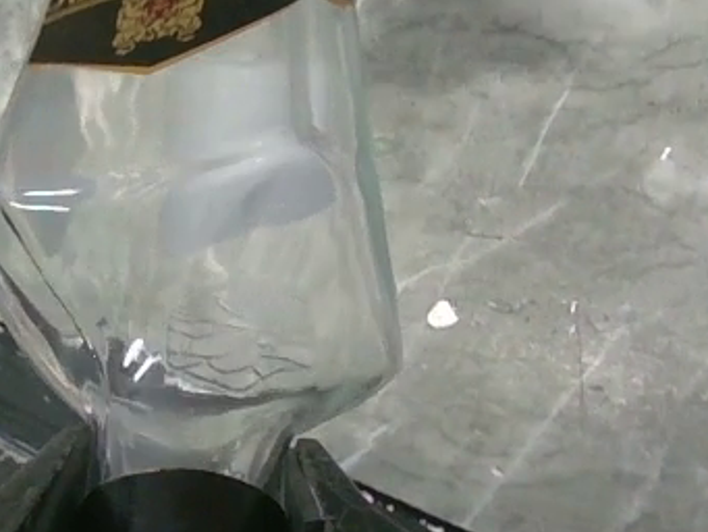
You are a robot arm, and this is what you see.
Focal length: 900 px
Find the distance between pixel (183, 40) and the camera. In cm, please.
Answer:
14.6
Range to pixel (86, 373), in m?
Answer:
0.124
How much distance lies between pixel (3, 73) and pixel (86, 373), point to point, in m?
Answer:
0.326
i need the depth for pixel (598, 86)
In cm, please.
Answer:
26.8
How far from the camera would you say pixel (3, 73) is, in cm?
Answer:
40.6
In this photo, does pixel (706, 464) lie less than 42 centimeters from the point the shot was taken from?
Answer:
Yes.
